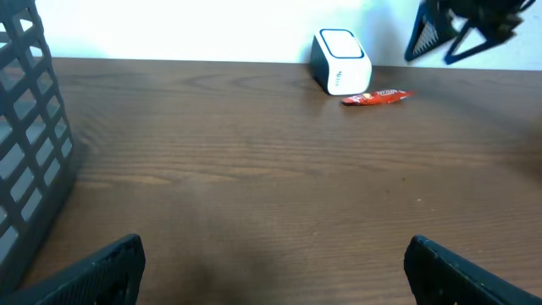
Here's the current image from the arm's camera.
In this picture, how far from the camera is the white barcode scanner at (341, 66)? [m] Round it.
Roughly 0.48 m.
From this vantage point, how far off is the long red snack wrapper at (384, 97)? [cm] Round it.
51 cm or so.
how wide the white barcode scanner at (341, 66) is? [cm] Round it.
Something like 12 cm.
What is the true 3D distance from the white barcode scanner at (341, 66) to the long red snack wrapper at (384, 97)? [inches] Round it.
Around 4 in, point to point.
